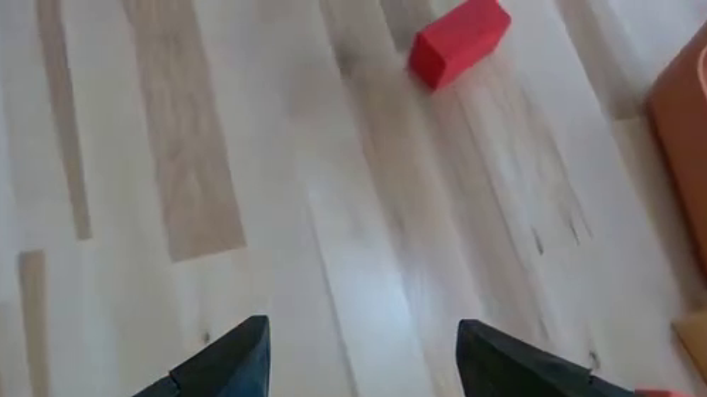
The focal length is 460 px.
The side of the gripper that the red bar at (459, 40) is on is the right.
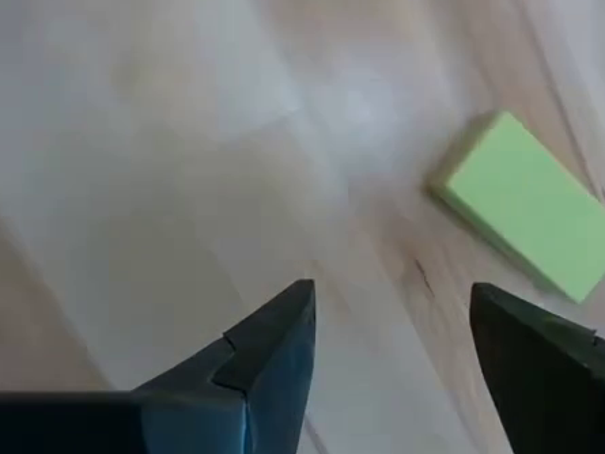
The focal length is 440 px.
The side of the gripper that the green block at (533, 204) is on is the right.
